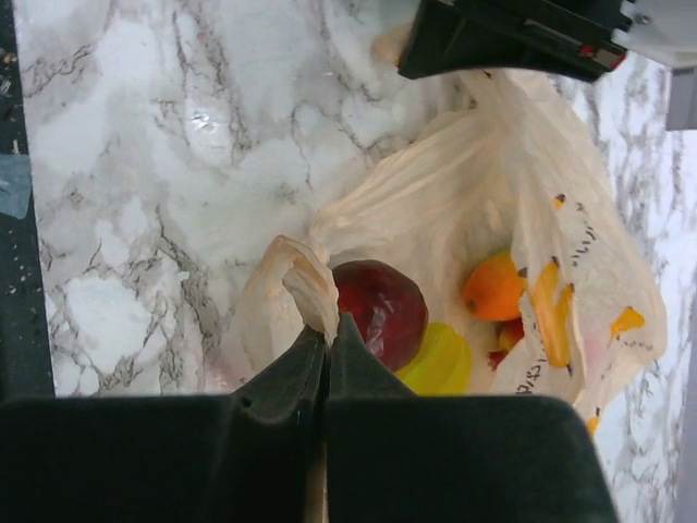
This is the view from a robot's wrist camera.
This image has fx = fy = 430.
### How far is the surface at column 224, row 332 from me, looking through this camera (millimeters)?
Approximately 281mm.

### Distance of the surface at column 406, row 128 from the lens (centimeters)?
I'd say 33cm.

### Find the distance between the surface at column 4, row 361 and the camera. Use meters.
0.23m.

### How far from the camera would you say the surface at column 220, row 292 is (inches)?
About 11in from the camera.

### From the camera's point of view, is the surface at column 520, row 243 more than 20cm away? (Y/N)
Y

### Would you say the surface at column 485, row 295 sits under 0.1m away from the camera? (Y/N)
N

